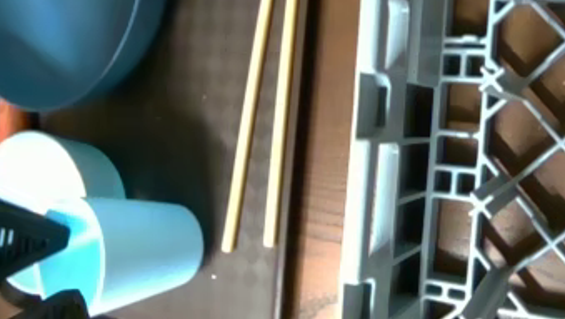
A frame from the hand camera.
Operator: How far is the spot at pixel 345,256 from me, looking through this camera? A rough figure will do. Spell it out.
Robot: Twenty-five centimetres
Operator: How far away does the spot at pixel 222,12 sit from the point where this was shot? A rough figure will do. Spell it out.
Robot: Thirty-nine centimetres
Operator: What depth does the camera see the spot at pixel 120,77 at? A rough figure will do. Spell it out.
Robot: Forty-two centimetres
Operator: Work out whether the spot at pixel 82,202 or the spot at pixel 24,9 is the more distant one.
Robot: The spot at pixel 24,9
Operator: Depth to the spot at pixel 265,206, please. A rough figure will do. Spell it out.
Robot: Thirty-eight centimetres
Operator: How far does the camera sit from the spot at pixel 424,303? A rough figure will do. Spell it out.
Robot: Thirty-one centimetres
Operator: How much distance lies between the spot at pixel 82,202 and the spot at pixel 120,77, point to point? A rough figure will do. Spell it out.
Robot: Eleven centimetres
